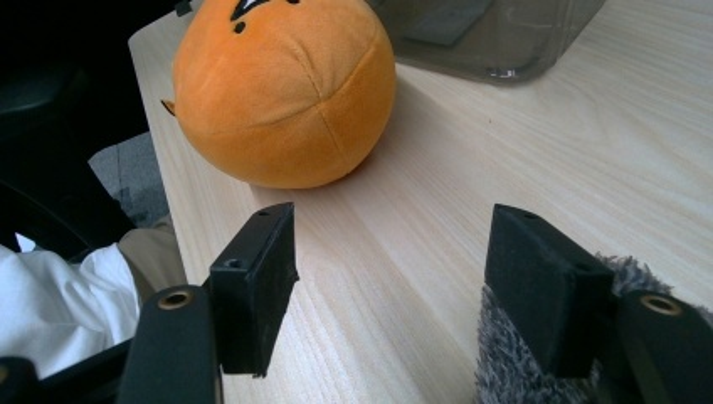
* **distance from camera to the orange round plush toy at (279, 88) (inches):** 6.3
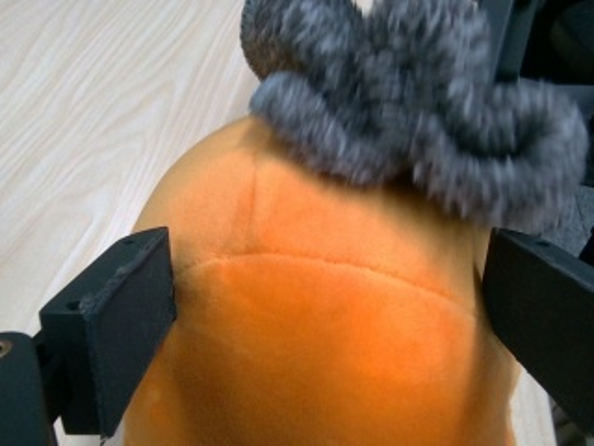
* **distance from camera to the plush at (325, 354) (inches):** 3.4
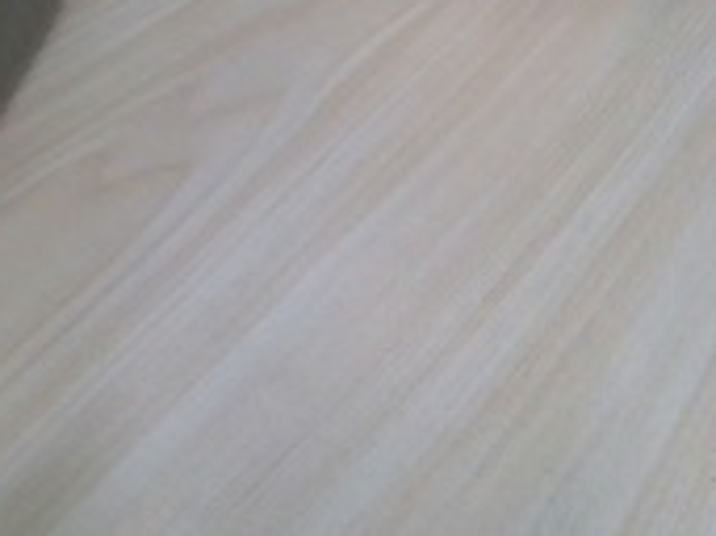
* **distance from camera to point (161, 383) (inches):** 7.3
